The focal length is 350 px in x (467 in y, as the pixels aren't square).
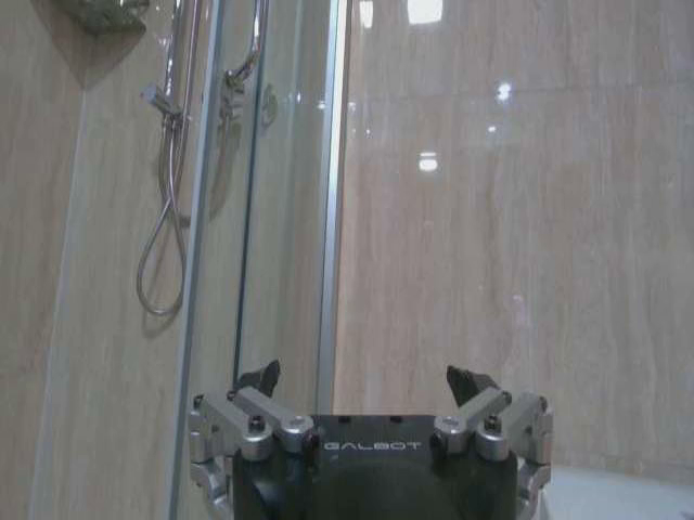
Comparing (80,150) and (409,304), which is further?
(80,150)

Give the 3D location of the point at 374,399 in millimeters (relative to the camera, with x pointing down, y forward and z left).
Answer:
(194, 689, -49)

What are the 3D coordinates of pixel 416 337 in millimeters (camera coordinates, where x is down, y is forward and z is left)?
(103, 689, -132)

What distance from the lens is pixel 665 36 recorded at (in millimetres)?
674

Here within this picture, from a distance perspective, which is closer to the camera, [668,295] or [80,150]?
[668,295]

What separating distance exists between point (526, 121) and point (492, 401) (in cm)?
70.0

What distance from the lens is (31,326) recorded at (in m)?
0.822

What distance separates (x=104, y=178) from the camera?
2.995 feet

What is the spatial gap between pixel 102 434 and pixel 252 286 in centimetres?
63.1

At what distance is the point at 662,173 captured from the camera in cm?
63.8

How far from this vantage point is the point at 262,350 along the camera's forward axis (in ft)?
1.562

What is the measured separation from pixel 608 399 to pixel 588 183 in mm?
298

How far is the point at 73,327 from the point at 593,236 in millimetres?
1160

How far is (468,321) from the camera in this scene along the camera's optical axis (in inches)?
26.46

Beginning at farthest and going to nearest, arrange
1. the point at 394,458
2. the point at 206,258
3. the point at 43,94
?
the point at 43,94
the point at 206,258
the point at 394,458

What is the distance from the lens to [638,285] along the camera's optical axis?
24.32 inches

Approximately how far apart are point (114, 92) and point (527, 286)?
3.450ft

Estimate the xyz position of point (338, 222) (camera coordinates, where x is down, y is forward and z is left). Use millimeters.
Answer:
(-70, 737, 22)

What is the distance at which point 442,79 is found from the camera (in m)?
0.760

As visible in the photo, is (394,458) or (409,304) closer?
(394,458)

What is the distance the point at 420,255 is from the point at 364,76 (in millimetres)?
338

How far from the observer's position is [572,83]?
69.9 centimetres

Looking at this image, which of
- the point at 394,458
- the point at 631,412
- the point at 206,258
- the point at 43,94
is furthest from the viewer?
the point at 43,94
